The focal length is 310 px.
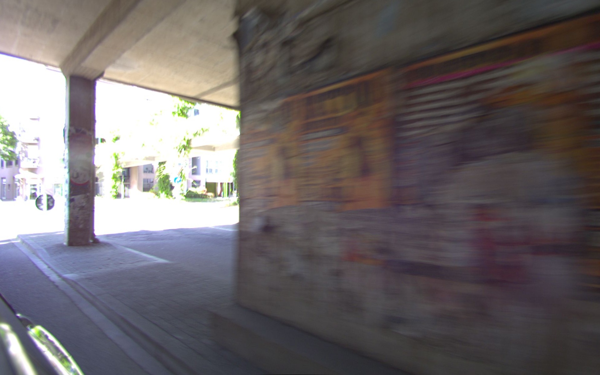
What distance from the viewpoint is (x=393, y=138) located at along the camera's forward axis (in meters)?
1.94

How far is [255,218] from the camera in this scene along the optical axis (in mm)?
16563

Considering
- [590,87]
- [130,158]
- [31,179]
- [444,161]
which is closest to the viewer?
[590,87]

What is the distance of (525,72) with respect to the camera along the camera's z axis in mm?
1480

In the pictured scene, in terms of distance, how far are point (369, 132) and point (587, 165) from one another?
1043mm

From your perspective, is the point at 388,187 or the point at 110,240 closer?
the point at 388,187

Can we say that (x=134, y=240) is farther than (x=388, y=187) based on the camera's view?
Yes

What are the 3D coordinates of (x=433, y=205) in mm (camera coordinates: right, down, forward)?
(781, 104, 1756)

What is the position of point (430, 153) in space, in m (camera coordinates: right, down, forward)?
(0.77, -0.18, 1.78)

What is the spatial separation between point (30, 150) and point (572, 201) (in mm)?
47468

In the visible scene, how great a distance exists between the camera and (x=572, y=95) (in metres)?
1.38

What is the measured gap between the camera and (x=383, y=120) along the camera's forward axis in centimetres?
194

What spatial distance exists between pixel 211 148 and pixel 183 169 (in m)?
4.74

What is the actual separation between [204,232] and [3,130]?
1292 inches

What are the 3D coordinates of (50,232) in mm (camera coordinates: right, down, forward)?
(-8127, 1497, 10351)

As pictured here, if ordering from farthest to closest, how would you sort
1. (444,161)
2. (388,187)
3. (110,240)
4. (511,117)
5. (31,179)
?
(31,179) > (110,240) > (388,187) > (444,161) > (511,117)

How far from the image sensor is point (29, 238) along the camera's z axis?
916cm

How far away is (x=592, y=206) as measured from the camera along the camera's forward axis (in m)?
1.32

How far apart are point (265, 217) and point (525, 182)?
13489 mm

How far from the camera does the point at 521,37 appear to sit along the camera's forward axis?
1491mm

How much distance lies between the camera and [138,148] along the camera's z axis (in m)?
28.5

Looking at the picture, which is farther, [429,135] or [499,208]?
[429,135]

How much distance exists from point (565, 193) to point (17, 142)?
4286 centimetres
